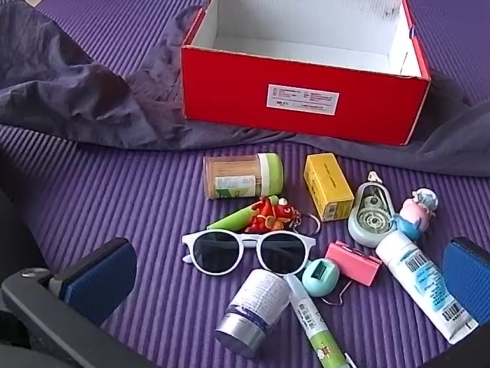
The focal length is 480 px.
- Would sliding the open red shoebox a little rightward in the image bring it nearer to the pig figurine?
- Yes.
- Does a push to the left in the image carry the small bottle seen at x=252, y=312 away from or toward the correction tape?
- Away from.
